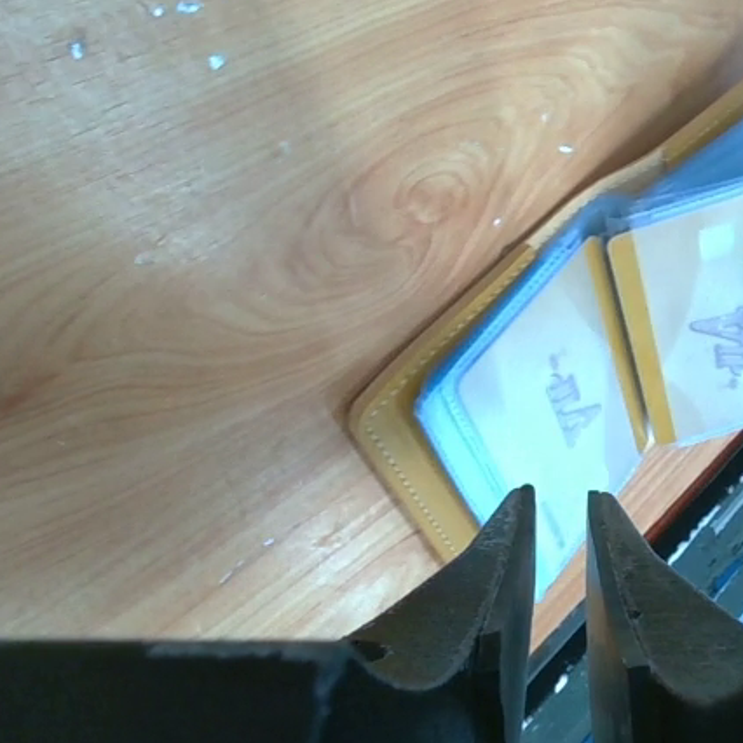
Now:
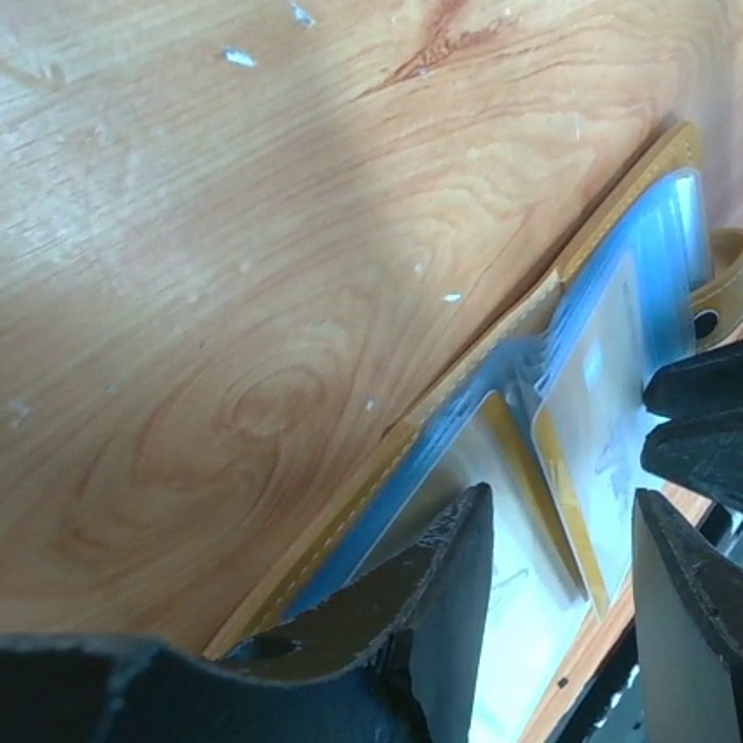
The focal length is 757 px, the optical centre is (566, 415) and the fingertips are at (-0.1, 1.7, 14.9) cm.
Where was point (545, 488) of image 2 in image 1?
[622, 323]
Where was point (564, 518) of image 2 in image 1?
[636, 352]
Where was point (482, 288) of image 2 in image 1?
[587, 148]
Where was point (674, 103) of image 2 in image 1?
out of view
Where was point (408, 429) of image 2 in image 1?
[527, 250]
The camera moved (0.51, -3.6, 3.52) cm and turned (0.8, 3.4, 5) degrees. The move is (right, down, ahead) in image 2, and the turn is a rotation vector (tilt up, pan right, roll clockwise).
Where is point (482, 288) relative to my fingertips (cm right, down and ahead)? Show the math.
Same point in image 1: (587, 148)
Lens distortion: small
With the camera's turn undone = (587, 148) rotated by (-0.8, -3.4, -5) degrees = (519, 161)
Shift in y = 161 - 288 = -127 px
Pixels from centre = 161 - 415 = -254 px
Depth = (focal length × move down - pixels from centre × move ahead) / shift = (757 × (-3.6) - (-254) × 3.52) / (-127) = (-2725.2 - (-894.08)) / (-127) = -1831.12 / (-127) = 14.4 cm
Right of the camera = (x - centre x) × depth / focal length = (482 - 566) × 14.4 / 757 = -1.6 cm
Down from the camera = (y - centre y) × depth / focal length = (288 - 415) × 14.4 / 757 = -2.4 cm
From the fingertips = (right, down, depth) - fingertips = (-1.6, -2.4, 14.4) - (-0.1, 1.7, 14.9) = (-1.5, -4.1, -0.5) cm
Between the fingers? no
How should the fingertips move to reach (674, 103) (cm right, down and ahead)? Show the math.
Same point in image 1: out of view, so can't triangulate
Estimated depth ≈ 17.8 cm
Right of the camera = (x - centre x) × depth / focal length = (674 - 566) × 17.8 / 757 = 2.5 cm
Down from the camera = (y - centre y) × depth / focal length = (103 - 415) × 17.8 / 757 = -7.3 cm
From the fingertips = (right, down, depth) - fingertips = (2.5, -7.3, 17.8) - (-0.1, 1.7, 14.9) = (2.6, -9.0, 2.9) cm
Between the fingers? no
